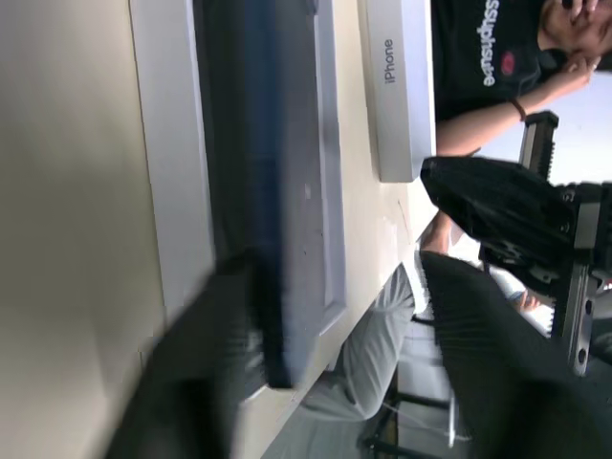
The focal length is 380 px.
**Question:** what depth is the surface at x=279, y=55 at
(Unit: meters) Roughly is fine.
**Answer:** 0.09 m

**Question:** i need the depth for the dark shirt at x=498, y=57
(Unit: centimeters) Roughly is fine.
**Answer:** 84 cm

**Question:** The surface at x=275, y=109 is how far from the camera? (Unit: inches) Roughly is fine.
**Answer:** 4 in

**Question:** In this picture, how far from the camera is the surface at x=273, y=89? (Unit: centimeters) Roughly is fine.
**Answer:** 9 cm

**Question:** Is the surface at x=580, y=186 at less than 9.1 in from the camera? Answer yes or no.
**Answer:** Yes

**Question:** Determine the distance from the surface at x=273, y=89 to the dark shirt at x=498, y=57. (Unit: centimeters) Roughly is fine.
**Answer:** 94 cm

